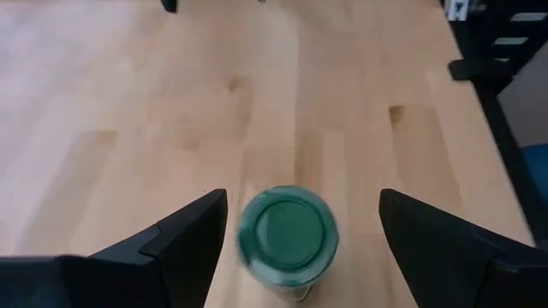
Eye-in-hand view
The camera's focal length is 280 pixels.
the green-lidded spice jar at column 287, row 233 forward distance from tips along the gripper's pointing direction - 0.5 centimetres
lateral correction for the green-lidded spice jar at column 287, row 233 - Left 0.5 centimetres
